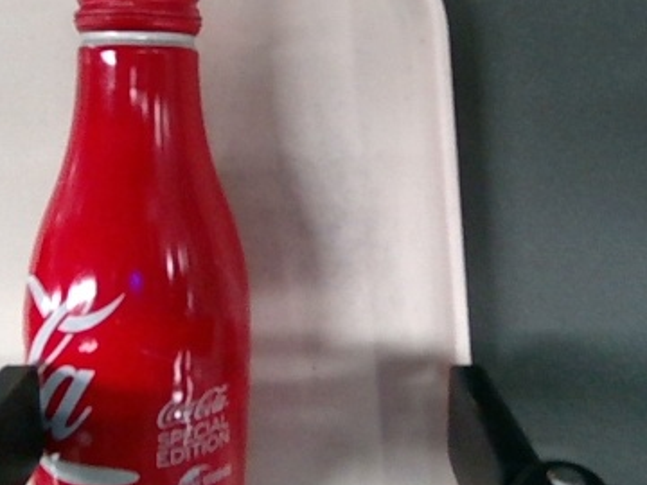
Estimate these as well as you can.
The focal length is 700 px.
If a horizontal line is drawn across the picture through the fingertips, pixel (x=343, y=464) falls below it.
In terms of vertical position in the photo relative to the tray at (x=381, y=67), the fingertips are further down.
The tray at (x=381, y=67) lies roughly 8.4 centimeters from the fingertips.
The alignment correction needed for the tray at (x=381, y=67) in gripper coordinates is 3.5 centimeters to the right and 6.9 centimeters up.
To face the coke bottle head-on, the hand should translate 1.8 centimeters to the left and 2.3 centimeters up.
